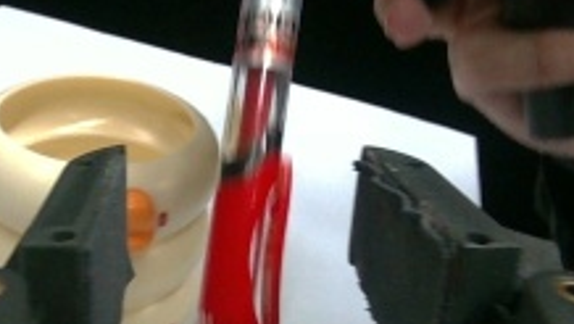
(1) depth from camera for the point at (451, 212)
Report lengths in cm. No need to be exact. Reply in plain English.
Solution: In camera coordinates, the point at (451, 212) has a depth of 9 centimeters.
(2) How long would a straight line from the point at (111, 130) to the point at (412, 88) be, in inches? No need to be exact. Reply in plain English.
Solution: The straight-line distance between the point at (111, 130) and the point at (412, 88) is 31 inches.
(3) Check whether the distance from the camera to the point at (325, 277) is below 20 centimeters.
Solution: No
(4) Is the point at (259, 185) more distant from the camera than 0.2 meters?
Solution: No
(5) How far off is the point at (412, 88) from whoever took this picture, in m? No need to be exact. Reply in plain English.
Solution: The point at (412, 88) appears at a camera distance of 0.99 meters.
